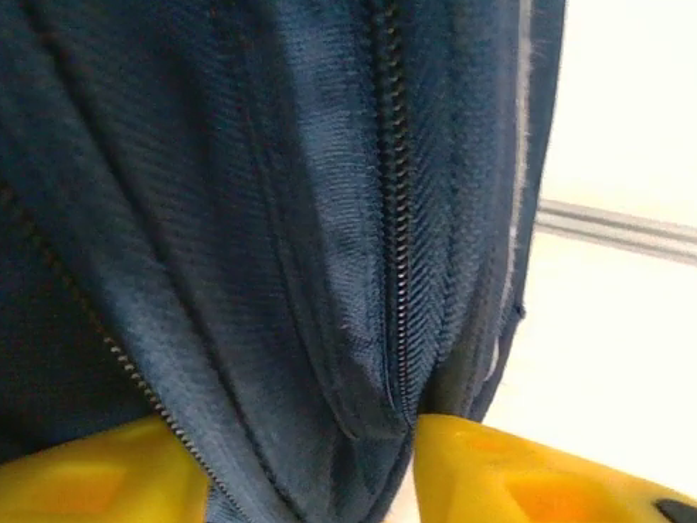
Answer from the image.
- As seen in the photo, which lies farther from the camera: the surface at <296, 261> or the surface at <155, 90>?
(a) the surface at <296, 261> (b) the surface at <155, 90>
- (a) the surface at <296, 261>
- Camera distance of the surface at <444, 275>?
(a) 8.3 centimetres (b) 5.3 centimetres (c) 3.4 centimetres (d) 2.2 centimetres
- (a) 8.3 centimetres
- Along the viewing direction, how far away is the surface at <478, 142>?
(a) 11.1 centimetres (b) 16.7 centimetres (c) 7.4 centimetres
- (c) 7.4 centimetres
